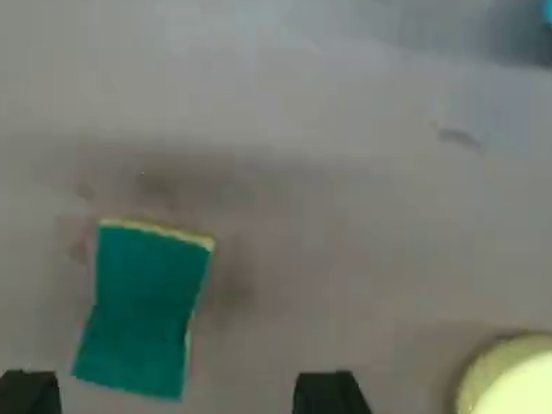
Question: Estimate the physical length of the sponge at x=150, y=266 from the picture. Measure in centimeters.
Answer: End to end, the sponge at x=150, y=266 spans about 10.4 centimeters.

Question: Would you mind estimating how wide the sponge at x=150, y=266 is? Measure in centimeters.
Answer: Side to side, the width of the sponge at x=150, y=266 is about 6.0 centimeters.

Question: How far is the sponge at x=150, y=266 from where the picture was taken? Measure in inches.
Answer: The sponge at x=150, y=266 is at a depth of 13.1 inches.

